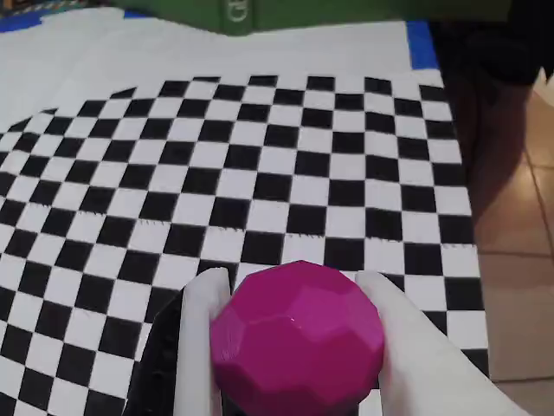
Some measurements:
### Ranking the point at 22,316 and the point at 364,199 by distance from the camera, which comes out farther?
the point at 364,199

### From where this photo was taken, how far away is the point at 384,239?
~23.7 centimeters

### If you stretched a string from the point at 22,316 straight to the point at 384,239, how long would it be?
~19.5 centimeters

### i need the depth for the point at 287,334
~8.1 centimeters

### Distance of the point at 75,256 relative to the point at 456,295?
~19.5 centimeters

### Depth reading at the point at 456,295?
~21.7 centimeters

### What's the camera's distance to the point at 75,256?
~22.0 centimeters

